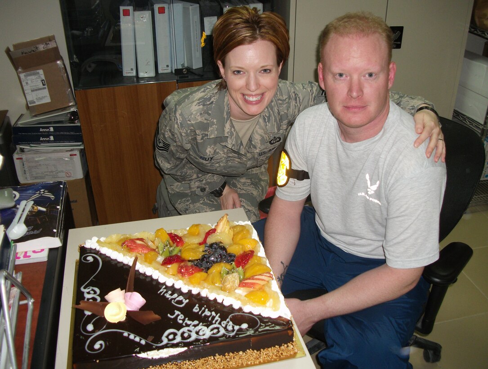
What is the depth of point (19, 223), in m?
1.220
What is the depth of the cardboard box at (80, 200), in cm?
256.2
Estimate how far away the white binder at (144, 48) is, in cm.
233.2
